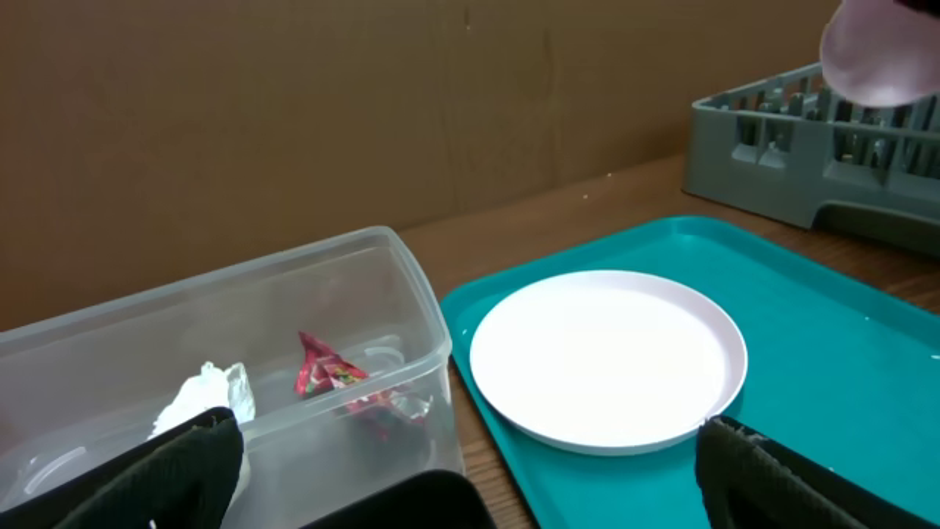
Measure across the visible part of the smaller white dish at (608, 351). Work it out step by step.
Real size ≈ 18.0 cm
Edge pixels: (470, 362), (746, 362)
Apparent size = 746 - 470 = 276 px
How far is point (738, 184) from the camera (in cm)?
53.4
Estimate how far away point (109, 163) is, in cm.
50.1
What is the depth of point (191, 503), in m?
0.081
